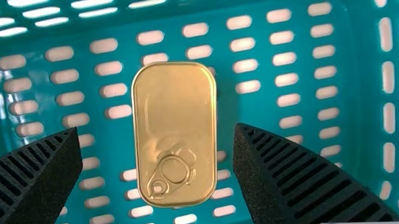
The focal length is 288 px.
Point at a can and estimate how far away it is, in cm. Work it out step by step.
Position in the image: (174, 123)
Endpoints: (174, 62), (174, 207)
Size in the image = 207 - 62 = 145 px
Real size ≈ 10.2 cm
Depth = focal length · real size / size in the image = 288 · 10.2 / 145 = 20.3 cm
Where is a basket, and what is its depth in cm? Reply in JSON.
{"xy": [266, 113], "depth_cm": 25.6}
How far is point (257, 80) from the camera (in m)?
0.249
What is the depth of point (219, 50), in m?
0.241
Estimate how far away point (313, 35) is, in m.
0.247
